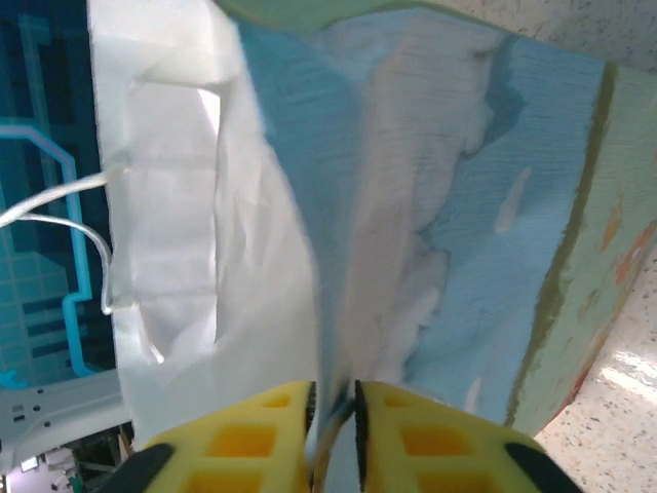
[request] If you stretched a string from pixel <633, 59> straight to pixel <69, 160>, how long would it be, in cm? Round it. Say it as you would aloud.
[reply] Seventy-one centimetres.
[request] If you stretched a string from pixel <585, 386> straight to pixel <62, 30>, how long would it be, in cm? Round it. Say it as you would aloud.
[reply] Seventy-five centimetres.
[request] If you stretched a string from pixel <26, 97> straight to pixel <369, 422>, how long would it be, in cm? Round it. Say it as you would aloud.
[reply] Seventy-one centimetres.
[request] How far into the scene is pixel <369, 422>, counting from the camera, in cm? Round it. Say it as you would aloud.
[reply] Seven centimetres.
